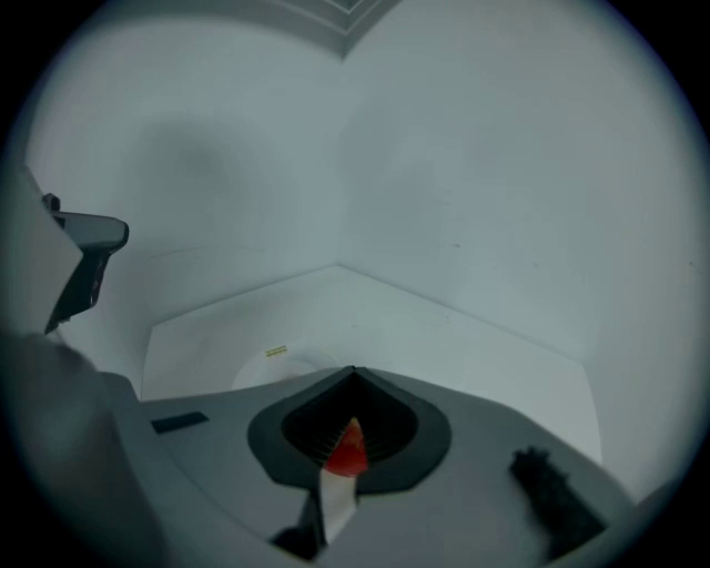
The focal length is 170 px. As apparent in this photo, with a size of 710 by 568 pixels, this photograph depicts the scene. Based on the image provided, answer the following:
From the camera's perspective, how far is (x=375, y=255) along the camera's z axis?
0.52 m

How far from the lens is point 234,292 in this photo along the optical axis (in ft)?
1.39

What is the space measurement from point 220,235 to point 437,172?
1.810 ft

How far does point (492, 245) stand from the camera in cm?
28.9

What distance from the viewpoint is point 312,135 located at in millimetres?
420

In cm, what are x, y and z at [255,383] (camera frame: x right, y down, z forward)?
(-14.1, 14.1, 19.4)

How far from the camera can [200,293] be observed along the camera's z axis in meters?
0.35

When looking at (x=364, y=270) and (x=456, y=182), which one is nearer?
(x=456, y=182)

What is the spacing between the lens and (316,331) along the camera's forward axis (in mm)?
312

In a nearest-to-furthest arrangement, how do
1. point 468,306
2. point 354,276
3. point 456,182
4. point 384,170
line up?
point 456,182 → point 468,306 → point 384,170 → point 354,276

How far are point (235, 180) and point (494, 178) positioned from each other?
1.938 ft

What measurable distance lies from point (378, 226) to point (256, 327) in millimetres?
410

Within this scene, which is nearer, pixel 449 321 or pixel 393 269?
pixel 449 321

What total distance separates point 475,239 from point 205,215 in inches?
24.69

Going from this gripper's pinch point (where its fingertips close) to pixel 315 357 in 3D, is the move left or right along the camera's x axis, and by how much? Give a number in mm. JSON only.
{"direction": "left", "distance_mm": 57}

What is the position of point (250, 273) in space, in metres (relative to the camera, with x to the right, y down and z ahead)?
(-0.311, -0.028, 0.442)

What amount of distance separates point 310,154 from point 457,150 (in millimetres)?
418

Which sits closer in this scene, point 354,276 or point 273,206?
point 273,206

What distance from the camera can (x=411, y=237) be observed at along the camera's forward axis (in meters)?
0.42

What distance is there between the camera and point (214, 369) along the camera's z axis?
20.3 cm

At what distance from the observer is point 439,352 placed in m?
0.27

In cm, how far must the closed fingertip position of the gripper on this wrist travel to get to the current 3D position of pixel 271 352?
19.6

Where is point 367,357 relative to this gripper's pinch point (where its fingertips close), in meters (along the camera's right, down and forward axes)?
(0.026, 0.069, 0.153)

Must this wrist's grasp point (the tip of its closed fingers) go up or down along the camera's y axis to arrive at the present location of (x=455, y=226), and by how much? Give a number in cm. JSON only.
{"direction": "up", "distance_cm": 17.9}

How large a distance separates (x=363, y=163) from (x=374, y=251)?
0.899 feet

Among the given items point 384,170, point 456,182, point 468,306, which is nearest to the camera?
point 456,182

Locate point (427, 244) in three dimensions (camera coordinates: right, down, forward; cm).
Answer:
(17.7, -9.5, 39.2)
